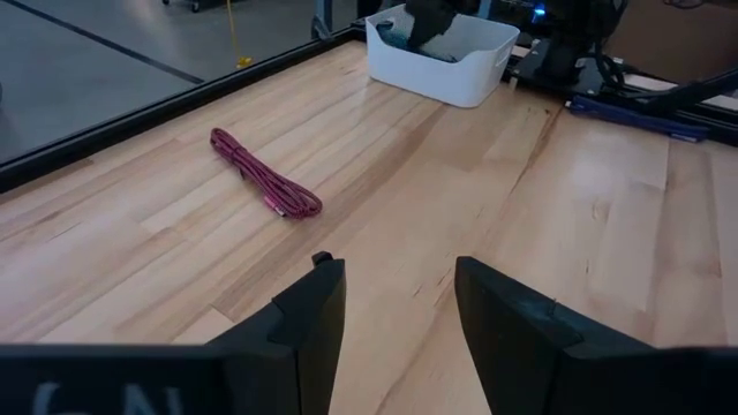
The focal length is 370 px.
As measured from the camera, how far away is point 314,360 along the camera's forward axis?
7.0 cm

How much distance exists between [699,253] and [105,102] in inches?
108.38

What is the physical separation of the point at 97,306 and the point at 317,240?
0.162 metres

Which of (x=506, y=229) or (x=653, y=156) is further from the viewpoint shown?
(x=653, y=156)

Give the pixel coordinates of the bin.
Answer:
(444, 52)

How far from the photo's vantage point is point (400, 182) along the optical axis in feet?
1.264

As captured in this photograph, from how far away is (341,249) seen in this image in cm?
31.3

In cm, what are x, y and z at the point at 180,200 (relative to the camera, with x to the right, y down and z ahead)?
(-17.9, -1.1, 34.7)

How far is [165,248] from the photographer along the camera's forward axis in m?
0.300

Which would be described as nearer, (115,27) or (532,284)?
(532,284)

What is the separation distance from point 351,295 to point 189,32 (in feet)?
11.672

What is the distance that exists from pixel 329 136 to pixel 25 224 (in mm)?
292

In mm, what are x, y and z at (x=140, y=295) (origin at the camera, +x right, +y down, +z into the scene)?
(-164, 60, 262)

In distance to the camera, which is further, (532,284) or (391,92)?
(391,92)

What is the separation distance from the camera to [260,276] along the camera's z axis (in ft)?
0.934

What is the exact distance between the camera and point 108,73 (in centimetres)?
250.7

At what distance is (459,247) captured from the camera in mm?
322

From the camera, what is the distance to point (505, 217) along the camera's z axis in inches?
13.92
